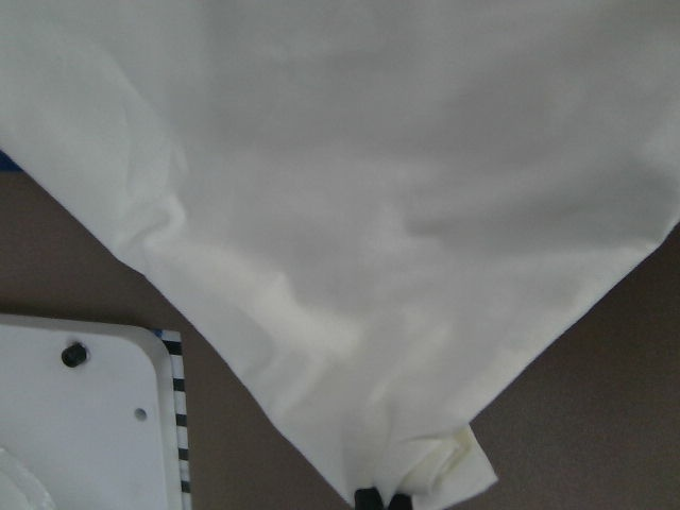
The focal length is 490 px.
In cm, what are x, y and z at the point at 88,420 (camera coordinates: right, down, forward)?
(-15.0, 9.9, 29.2)

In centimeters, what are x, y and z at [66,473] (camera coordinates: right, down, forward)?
(-17.2, 13.8, 30.6)

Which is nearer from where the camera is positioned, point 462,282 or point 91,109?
point 462,282

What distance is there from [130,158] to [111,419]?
0.155 metres

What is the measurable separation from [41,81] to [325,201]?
152 mm

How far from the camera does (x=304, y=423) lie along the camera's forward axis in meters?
0.199

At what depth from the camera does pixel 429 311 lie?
8.62 inches

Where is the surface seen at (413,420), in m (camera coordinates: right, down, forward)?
(0.026, 0.061, 0.180)

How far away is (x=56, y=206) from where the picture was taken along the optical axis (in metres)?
0.269

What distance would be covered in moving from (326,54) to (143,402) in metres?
0.211

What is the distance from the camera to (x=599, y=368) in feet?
0.744

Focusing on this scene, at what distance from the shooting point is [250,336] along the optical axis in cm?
22.2

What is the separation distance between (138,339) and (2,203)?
0.356ft

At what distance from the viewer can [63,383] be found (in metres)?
0.289

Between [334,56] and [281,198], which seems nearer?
[334,56]

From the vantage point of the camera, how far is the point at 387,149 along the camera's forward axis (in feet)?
0.709

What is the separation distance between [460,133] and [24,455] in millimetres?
324

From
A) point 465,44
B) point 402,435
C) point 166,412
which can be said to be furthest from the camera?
point 166,412

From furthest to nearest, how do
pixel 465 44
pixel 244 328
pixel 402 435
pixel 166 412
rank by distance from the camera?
pixel 166 412
pixel 244 328
pixel 465 44
pixel 402 435

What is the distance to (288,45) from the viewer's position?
21.2 centimetres

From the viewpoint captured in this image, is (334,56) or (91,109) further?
(91,109)

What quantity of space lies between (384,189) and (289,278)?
60 millimetres

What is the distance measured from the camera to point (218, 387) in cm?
27.7
